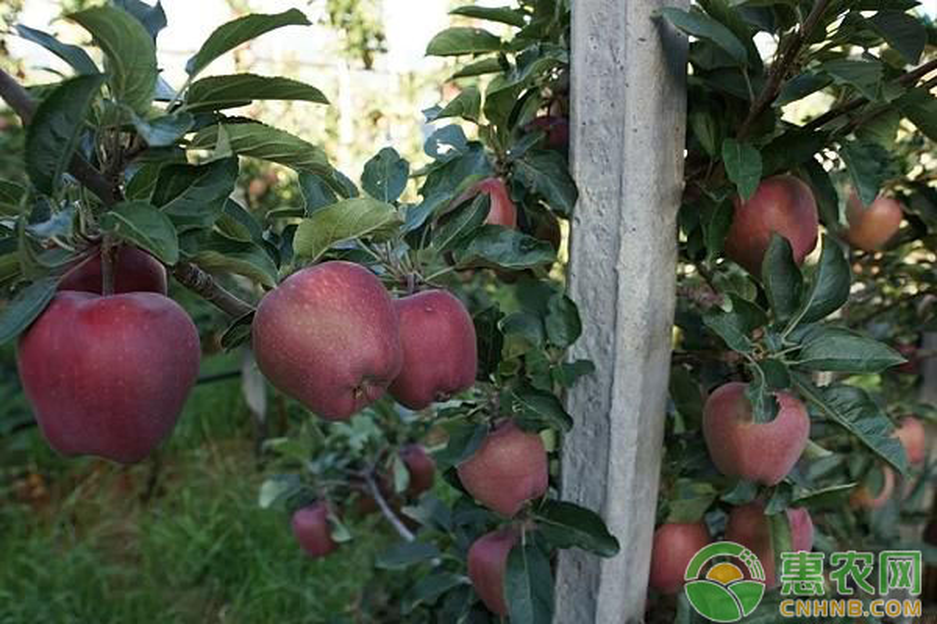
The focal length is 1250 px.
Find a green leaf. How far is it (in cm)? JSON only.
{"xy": [247, 91], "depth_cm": 61.3}
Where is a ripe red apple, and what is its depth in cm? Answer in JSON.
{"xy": [108, 372], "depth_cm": 57.1}
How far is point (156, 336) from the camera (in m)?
0.581
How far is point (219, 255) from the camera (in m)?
0.594
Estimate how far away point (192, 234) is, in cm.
60.7
